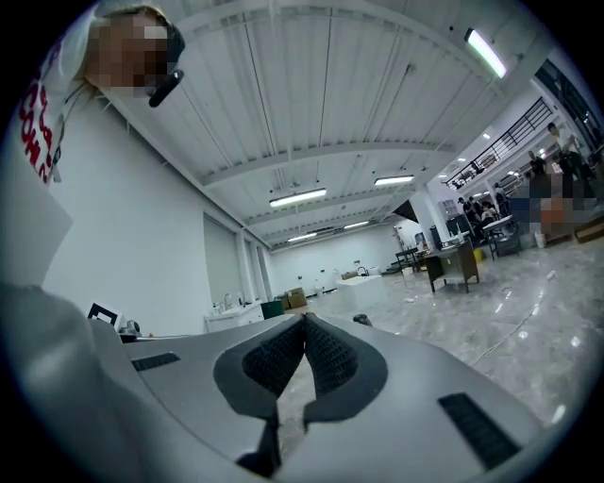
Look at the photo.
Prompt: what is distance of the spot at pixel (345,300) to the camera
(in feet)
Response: 11.5

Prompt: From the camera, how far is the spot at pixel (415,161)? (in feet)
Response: 9.3

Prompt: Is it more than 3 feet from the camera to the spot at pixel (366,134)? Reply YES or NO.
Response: YES

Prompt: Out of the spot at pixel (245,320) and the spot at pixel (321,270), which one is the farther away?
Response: spot at pixel (321,270)

